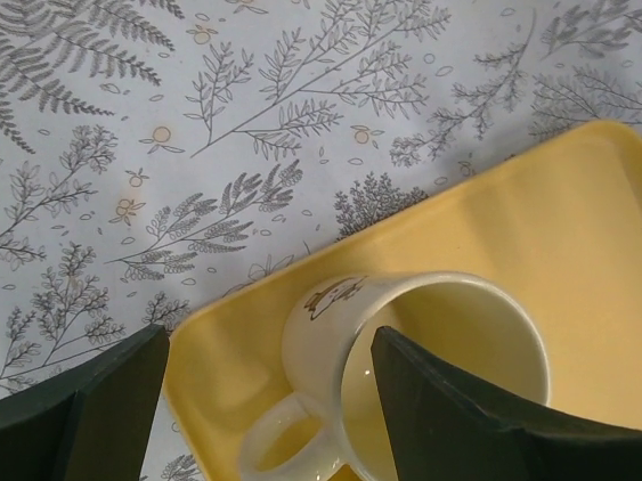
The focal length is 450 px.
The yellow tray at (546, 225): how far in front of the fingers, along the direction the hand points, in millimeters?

109 mm.

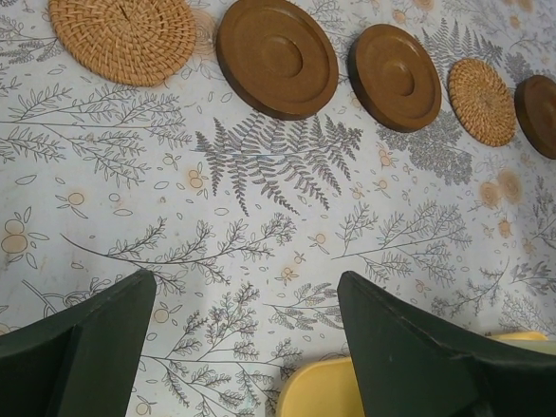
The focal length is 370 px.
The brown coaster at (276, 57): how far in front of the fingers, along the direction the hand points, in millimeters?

226 mm.

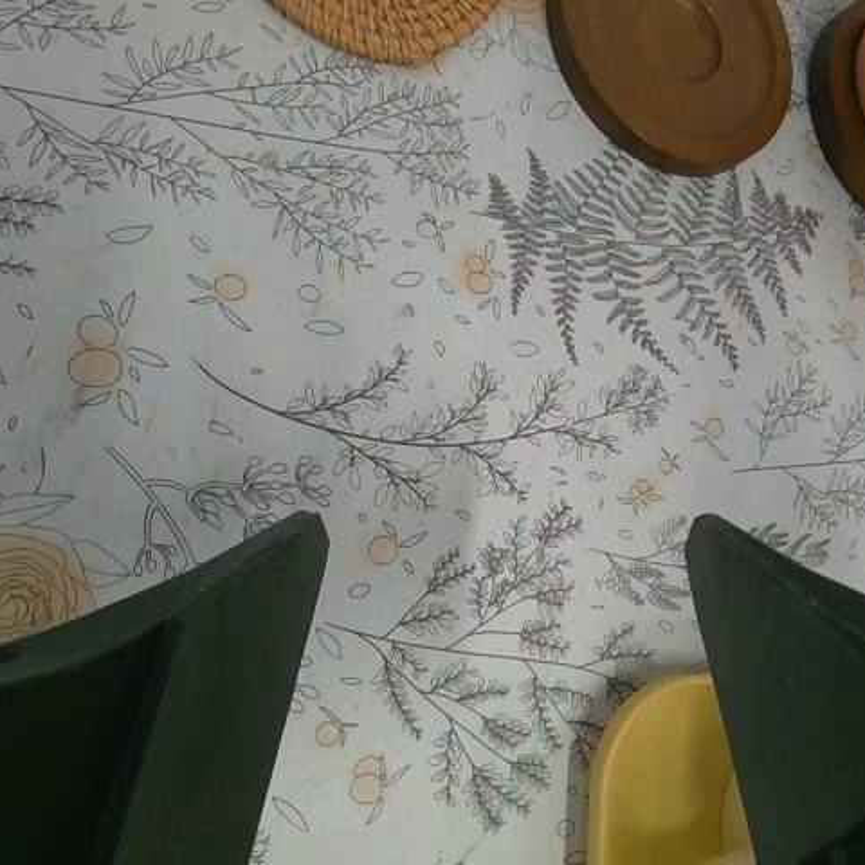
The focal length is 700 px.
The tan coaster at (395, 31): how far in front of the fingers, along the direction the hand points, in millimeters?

167 mm.

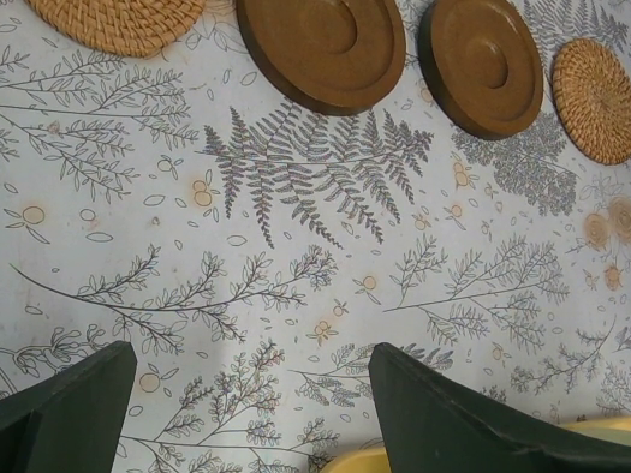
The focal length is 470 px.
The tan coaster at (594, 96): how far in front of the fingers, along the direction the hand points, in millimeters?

282 mm.

